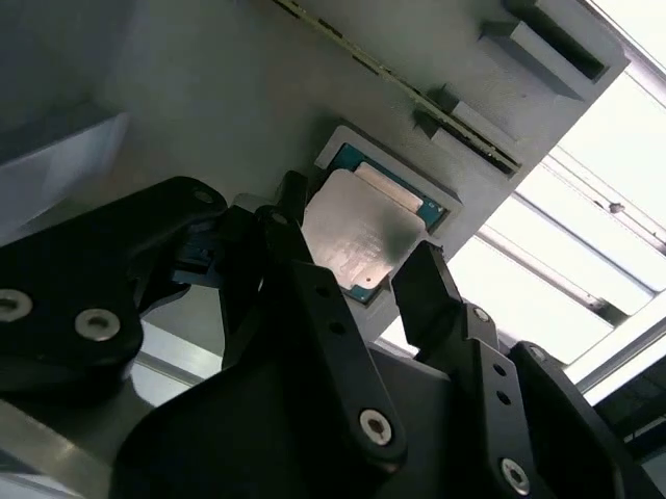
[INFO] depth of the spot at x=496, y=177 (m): 0.138
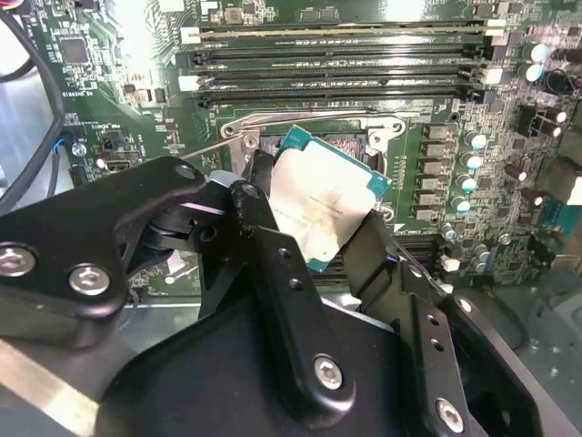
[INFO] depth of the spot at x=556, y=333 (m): 0.204
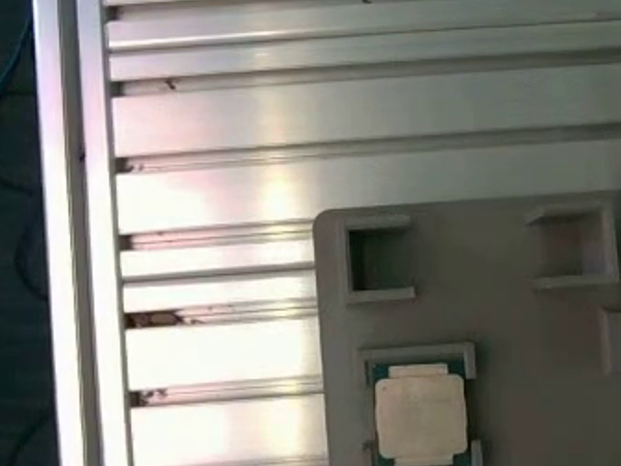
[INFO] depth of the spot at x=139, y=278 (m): 0.386
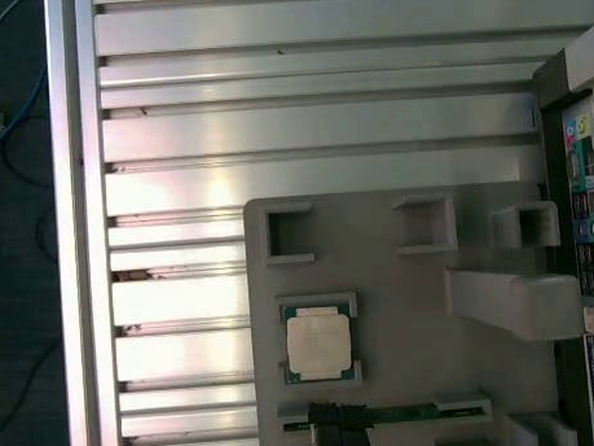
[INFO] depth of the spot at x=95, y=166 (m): 0.376
